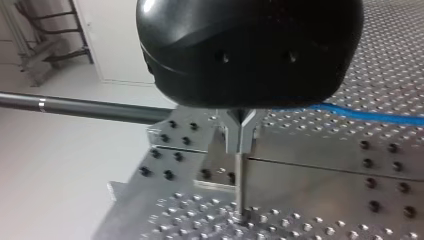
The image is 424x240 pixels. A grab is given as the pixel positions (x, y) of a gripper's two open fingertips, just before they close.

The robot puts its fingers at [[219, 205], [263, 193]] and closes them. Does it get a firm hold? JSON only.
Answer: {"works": true}

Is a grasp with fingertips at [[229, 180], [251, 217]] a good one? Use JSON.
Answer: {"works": true}

